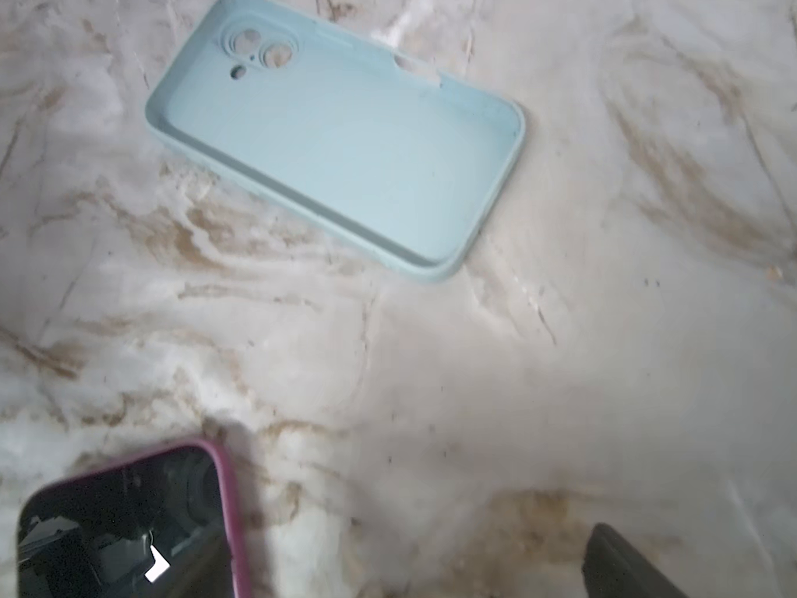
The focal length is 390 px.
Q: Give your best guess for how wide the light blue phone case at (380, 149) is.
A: 81 millimeters
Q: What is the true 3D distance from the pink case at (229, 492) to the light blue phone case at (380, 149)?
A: 130 millimeters
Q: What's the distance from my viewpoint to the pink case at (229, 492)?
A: 127 millimeters
